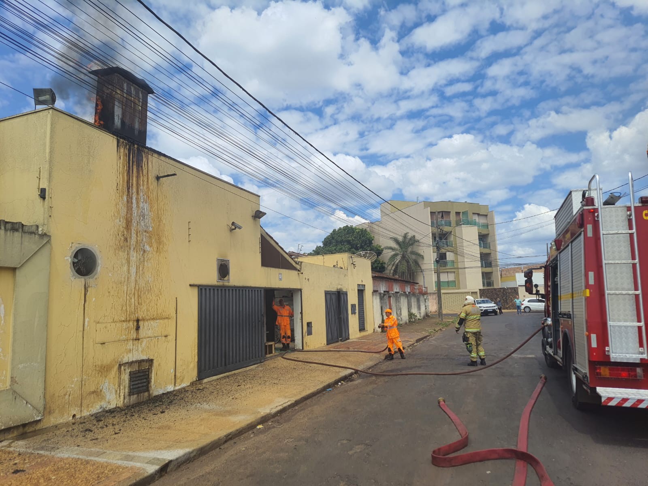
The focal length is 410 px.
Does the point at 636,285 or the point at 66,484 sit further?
the point at 636,285

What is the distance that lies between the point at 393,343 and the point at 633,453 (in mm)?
7973

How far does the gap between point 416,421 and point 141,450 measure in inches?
146

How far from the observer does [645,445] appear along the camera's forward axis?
189 inches

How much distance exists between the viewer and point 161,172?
8.34 meters

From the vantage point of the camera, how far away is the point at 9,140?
20.8 ft

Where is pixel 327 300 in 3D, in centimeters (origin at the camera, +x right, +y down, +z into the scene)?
(15, 220, 1593)

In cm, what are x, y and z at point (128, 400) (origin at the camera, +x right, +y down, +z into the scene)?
(-334, 270, 709)

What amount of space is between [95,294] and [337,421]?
14.1 ft

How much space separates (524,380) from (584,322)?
375 centimetres

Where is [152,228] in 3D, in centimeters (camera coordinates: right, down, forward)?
(-330, -28, 795)

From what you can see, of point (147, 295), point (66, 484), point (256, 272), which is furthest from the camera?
point (256, 272)

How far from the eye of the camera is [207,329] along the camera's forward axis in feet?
30.3

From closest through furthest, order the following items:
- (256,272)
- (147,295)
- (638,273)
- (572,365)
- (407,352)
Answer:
(638,273) → (572,365) → (147,295) → (256,272) → (407,352)

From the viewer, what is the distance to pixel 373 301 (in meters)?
21.6

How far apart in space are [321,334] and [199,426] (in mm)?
9217

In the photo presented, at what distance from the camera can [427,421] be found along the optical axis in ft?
19.7

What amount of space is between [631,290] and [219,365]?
26.0 feet

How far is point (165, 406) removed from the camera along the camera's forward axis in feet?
23.6

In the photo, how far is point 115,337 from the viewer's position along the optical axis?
690cm

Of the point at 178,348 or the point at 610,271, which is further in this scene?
the point at 178,348

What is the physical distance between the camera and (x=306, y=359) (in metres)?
12.1

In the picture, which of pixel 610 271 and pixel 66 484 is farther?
pixel 610 271
